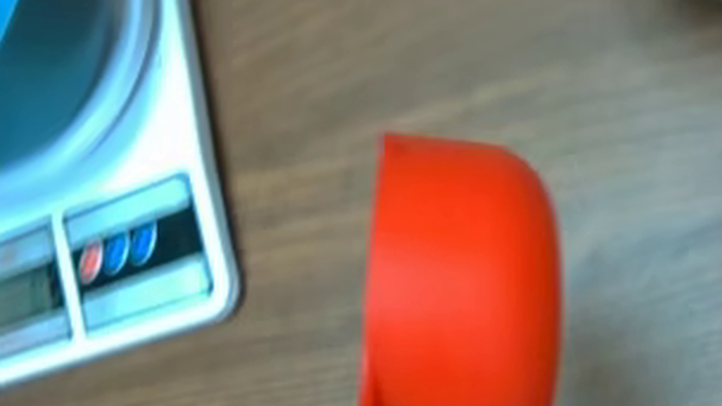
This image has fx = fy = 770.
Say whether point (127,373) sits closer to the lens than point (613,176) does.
No
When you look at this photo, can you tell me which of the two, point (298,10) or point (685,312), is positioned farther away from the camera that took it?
Point (298,10) is the farther one.
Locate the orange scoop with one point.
(461,326)
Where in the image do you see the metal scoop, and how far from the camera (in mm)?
I can't find the metal scoop in this picture.
